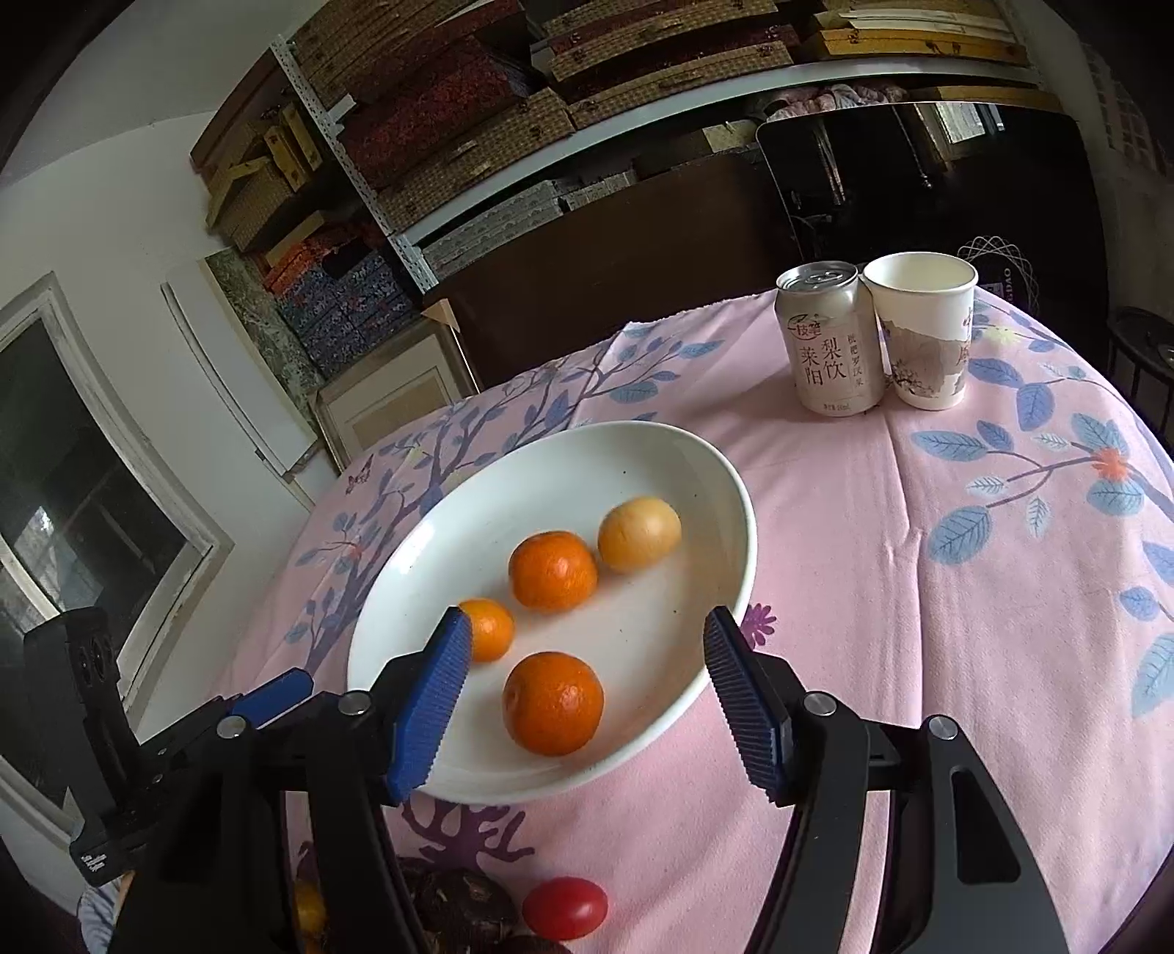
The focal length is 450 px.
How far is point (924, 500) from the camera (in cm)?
18.4
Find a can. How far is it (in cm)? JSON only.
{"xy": [825, 312], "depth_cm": 21.6}
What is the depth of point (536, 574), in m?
0.221
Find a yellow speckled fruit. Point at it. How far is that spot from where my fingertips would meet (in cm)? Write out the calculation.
Where the fingertips would meet: pixel (593, 625), depth ≈ 12.9 cm
Yellow speckled fruit: pixel (642, 531), depth ≈ 22.6 cm
Forward = object depth - fingertip depth = 22.6 - 12.9 = 9.7 cm
Right of the fingertips ≈ 2.5 cm
Down from the fingertips ≈ -2.1 cm
Total distance = √(forward² + right² + down²) = √(9.7² + 2.5² + (-2.1)²) = 10.2 cm
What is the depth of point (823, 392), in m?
0.253
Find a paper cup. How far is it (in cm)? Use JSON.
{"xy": [923, 293], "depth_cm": 16.9}
